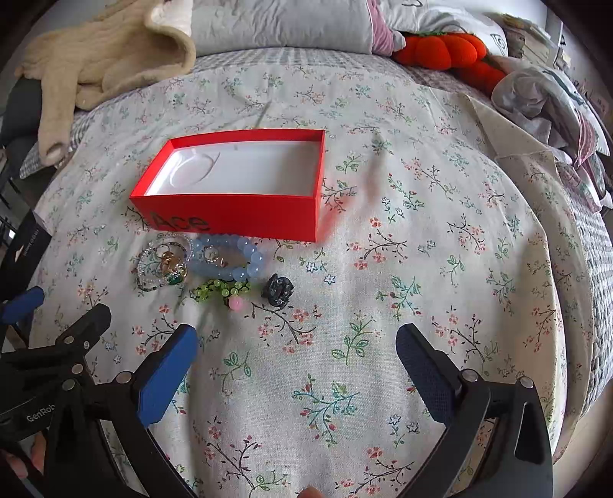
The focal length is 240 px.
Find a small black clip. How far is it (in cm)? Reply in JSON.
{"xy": [277, 289], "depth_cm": 17.7}
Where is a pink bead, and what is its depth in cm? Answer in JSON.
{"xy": [235, 303], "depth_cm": 17.8}
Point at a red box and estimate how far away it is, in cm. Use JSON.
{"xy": [273, 166], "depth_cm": 20.5}
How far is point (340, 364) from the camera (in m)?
0.156
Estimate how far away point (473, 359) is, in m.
0.151
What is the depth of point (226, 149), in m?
0.224
